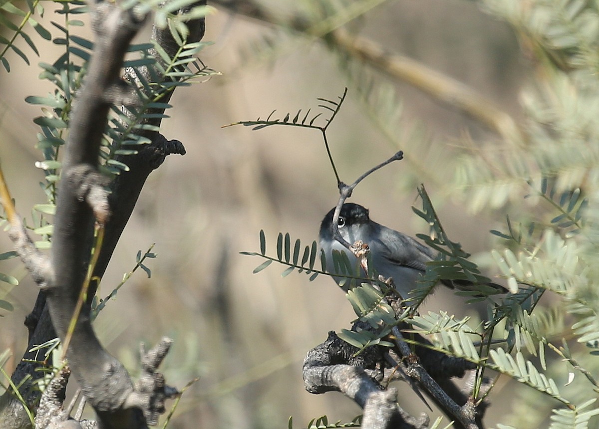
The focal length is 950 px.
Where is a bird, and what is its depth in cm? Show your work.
Pixel: (381, 249)
Endpoints: (320, 224), (505, 291)
Size in pixels = √((505 − 320)² + (291 − 224)²) = 197 px
Real size ≈ 9.8 cm
Depth = focal length × real size / size in pixels = 950 × 9.8 / 197 = 47.3 cm
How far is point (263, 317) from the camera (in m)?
0.621
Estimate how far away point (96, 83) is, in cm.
20.7
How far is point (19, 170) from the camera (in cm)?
54.1
